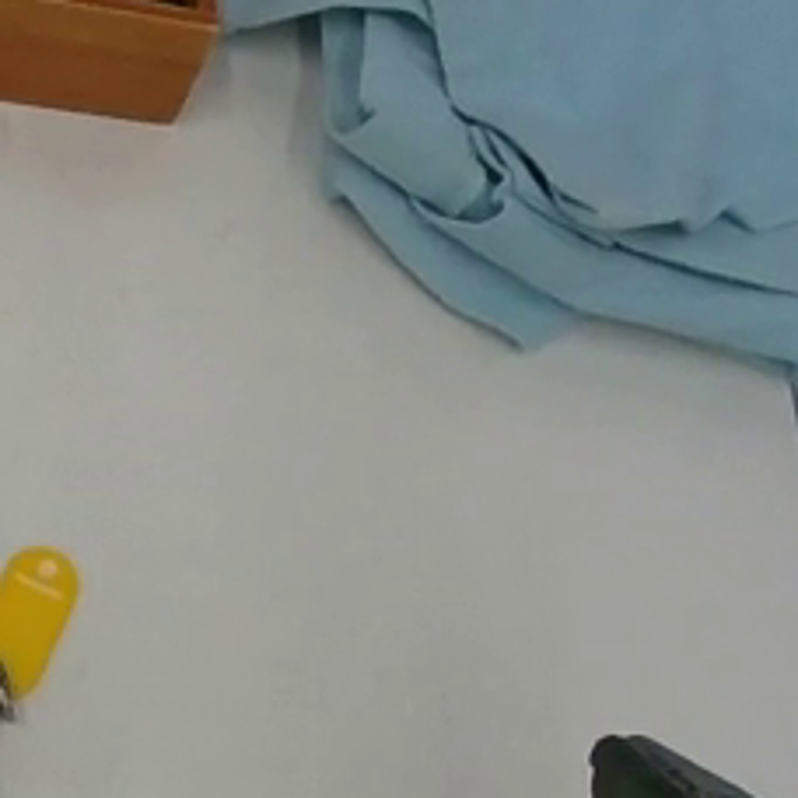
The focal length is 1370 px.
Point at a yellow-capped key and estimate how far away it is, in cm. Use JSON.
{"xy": [33, 600], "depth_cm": 39.0}
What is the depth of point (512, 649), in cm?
43.8
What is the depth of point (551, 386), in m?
0.478
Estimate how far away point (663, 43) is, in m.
0.492
